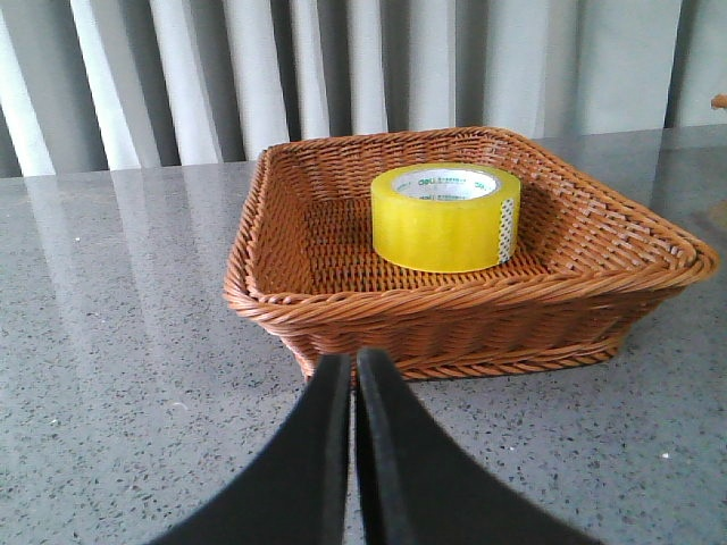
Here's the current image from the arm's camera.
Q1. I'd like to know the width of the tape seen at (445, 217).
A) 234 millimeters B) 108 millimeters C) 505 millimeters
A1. B

